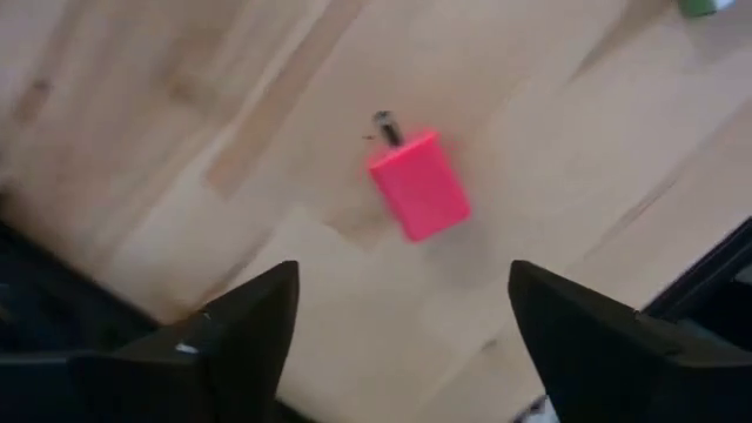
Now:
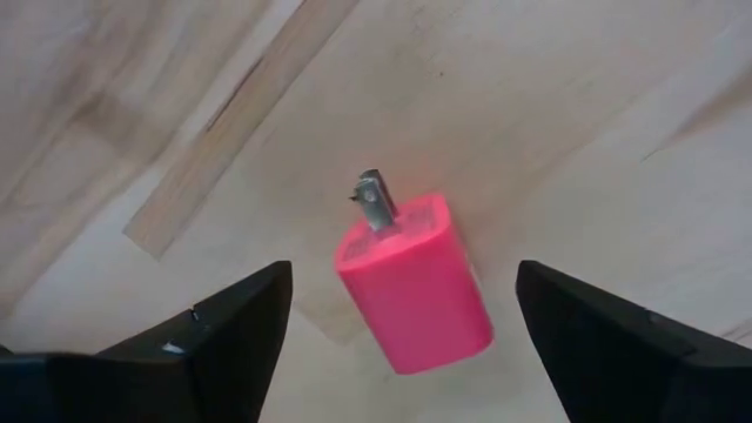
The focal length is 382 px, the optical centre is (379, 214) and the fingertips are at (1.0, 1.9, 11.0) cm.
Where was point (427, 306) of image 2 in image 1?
[430, 187]
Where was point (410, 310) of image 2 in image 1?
[420, 192]
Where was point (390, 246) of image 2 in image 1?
[404, 151]
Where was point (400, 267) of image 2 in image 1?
[411, 161]
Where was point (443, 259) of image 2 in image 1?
[438, 154]
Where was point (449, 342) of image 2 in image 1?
[445, 211]
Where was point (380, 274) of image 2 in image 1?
[398, 166]
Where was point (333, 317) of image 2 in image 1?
[360, 230]
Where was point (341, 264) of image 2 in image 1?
[370, 165]
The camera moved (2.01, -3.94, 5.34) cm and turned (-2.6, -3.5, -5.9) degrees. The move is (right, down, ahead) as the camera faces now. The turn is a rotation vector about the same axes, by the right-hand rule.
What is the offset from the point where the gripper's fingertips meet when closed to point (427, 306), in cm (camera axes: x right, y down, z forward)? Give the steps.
Same point in image 1: (430, 187)
Lens distortion: small
Corrected for the turn = (430, 187) rotated by (2.6, 3.5, 5.9) degrees = (458, 176)
Parallax in y = 176 − 306 = -130 px
Pixels from centre = 176 − 214 = -38 px
Depth = (focal length × move down − pixels from centre × move ahead) / parallax = (382 × (-3.94) − (-38) × 5.34) / (-130) = (-1505.08 − (-202.92)) / (-130) = -1302.16 / (-130) = 10.0 cm
Right of the camera = (x − centre x) × depth / focal length = (427 − 379) × 10.0 / 382 = 1.3 cm
Down from the camera = (y − centre y) × depth / focal length = (306 − 214) × 10.0 / 382 = 2.4 cm
From the fingertips = (right, down, depth) − fingertips = (1.3, 2.4, 10.0) − (1.0, 1.9, 11.0) = (0.3, 0.5, -1.0) cm
Between the fingers? yes
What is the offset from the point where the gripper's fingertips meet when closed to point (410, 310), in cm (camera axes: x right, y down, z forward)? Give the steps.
Same point in image 1: (420, 192)
Lens distortion: small
Corrected for the turn = (420, 192) rotated by (2.6, 3.5, 5.9) degrees = (447, 180)
Parallax in y = 180 − 310 = -130 px
Pixels from centre = 180 − 214 = -34 px
Depth = (focal length × move down − pixels from centre × move ahead) / parallax = (382 × (-3.94) − (-34) × 5.34) / (-130) = (-1505.08 − (-181.56)) / (-130) = -1323.52 / (-130) = 10.2 cm
Right of the camera = (x − centre x) × depth / focal length = (410 − 379) × 10.2 / 382 = 0.8 cm
Down from the camera = (y − centre y) × depth / focal length = (310 − 214) × 10.2 / 382 = 2.6 cm
From the fingertips = (right, down, depth) − fingertips = (0.8, 2.6, 10.2) − (1.0, 1.9, 11.0) = (-0.2, 0.7, -0.8) cm
Between the fingers? yes
